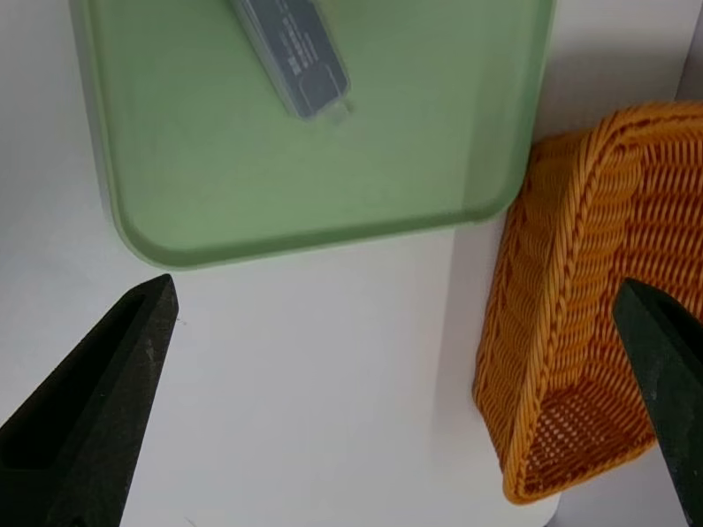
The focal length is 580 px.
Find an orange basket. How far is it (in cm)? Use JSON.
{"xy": [635, 204], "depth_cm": 46.6}
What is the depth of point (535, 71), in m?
0.361
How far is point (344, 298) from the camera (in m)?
0.379
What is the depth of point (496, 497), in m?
0.580
